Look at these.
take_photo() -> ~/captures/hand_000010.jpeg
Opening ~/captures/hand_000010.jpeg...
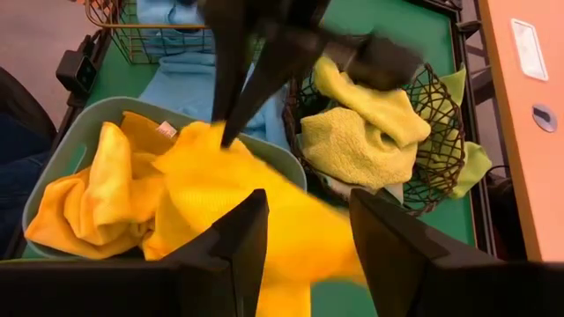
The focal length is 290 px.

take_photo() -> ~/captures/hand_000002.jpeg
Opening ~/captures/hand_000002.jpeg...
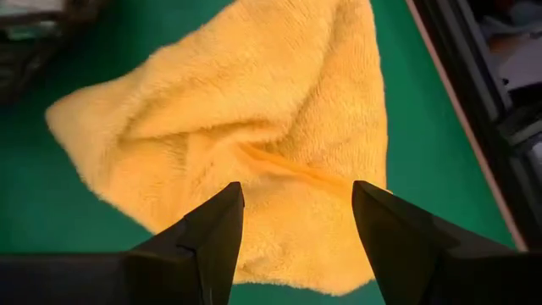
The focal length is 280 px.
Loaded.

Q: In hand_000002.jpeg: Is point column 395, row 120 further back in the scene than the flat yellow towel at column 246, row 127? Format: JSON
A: {"estimate": true}
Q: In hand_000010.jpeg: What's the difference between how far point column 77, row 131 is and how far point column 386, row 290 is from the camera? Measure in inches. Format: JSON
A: {"estimate_in": 9.2}
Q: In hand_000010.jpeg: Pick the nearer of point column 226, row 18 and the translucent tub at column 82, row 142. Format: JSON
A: {"estimate": "point column 226, row 18"}
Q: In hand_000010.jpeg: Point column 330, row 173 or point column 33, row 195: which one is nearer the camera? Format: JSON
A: {"estimate": "point column 33, row 195"}
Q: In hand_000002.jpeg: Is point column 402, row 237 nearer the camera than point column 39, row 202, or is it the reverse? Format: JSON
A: {"estimate": "point column 402, row 237"}
